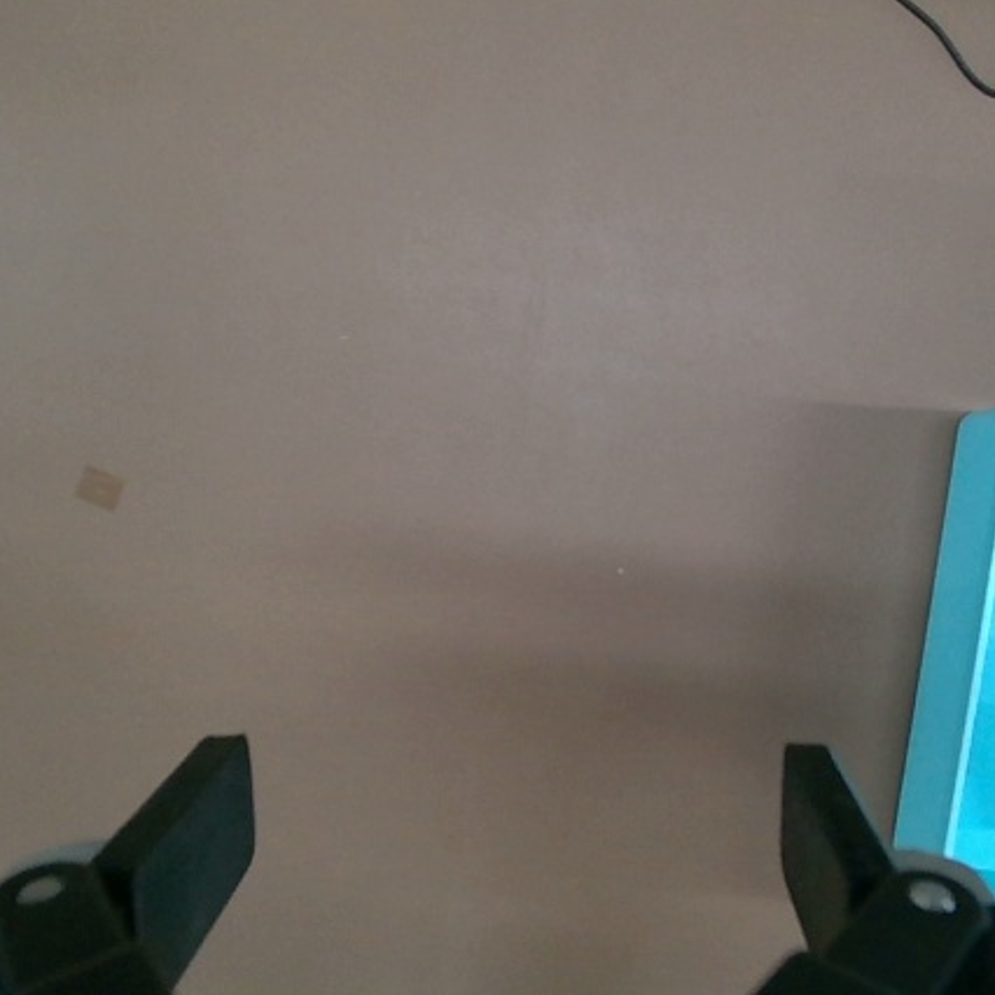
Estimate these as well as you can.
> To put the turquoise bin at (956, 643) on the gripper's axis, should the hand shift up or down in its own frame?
down
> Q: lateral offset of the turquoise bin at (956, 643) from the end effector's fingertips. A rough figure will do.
right: 9 in
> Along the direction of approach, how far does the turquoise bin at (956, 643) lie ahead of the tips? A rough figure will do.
14 in
